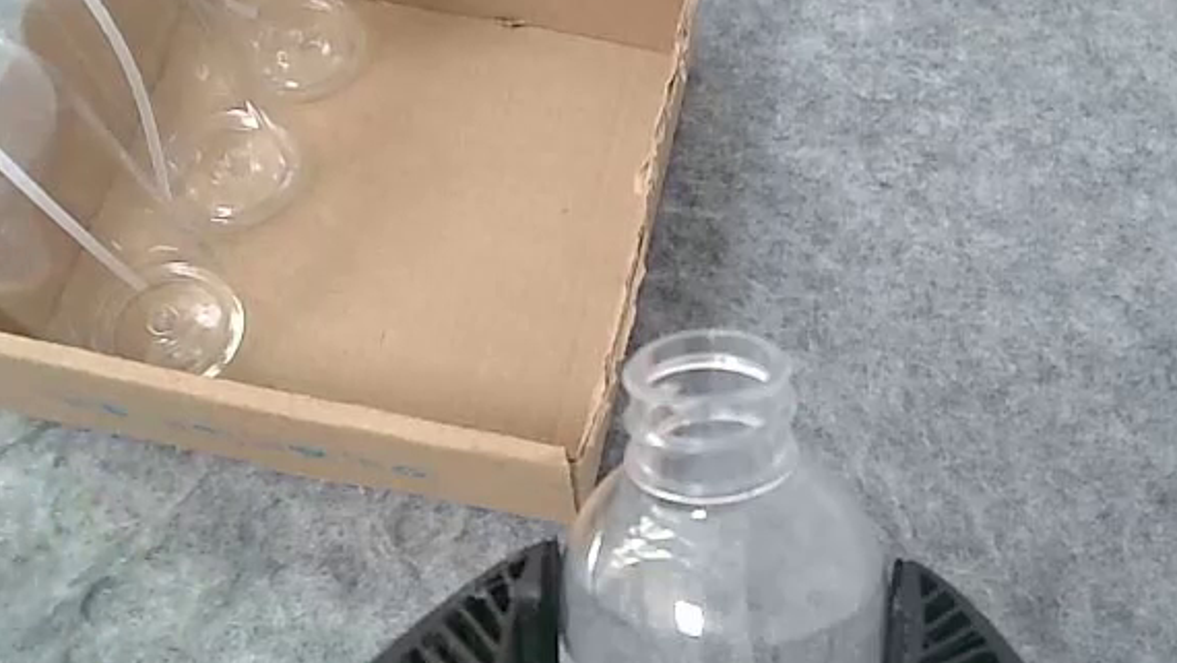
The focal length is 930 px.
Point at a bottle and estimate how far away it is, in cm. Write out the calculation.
Location: (723, 564)
Edge pixels: (564, 637), (882, 623)
Span in the image = √((882 − 564)² + (637 − 623)²) = 318 px
Actual span ≈ 4.6 cm
Depth = focal length × actual span ÷ span in the image = 930 × 4.6 ÷ 318 = 13.5 cm
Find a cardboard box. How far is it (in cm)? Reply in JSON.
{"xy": [438, 296], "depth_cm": 27.8}
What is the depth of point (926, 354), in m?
0.279
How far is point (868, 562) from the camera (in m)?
0.135
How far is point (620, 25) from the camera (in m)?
0.315
